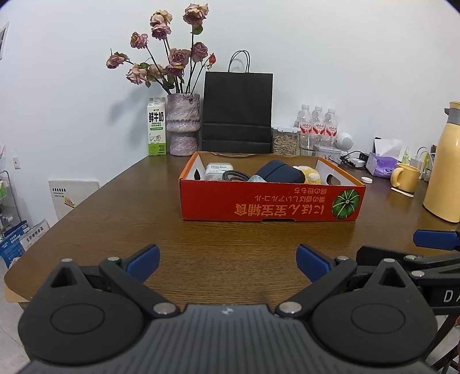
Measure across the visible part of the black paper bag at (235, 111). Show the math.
Actual size ≈ 25.1 cm
Edges: (202, 110), (271, 113)
Apparent size = √((271 − 202)² + (113 − 110)²) = 69 px
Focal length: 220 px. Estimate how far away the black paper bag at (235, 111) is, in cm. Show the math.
Depth = focal length × actual size / apparent size = 220 × 25.1 / 69 = 80.0 cm
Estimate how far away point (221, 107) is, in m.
0.740
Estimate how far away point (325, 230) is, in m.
0.330
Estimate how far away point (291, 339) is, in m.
0.045
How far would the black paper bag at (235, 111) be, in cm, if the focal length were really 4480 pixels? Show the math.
Depth = focal length × actual size / apparent size = 4480 × 25.1 / 69 = 1629.7 cm
